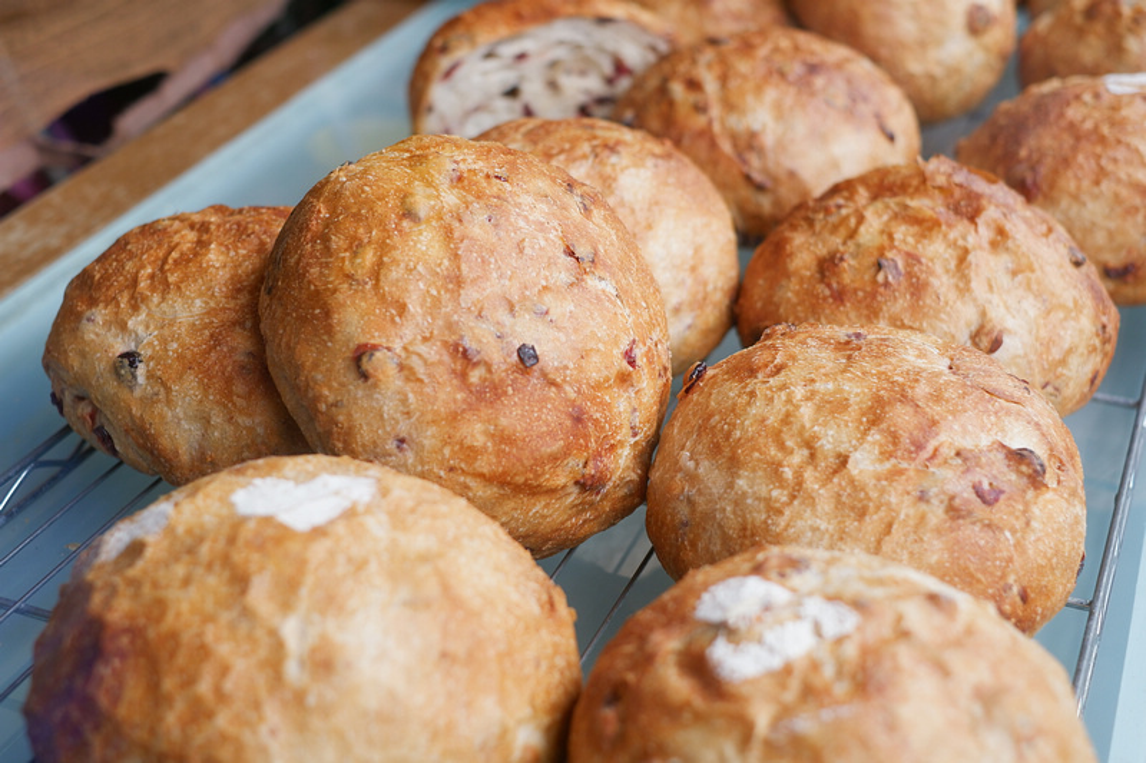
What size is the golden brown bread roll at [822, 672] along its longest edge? 0.090 meters
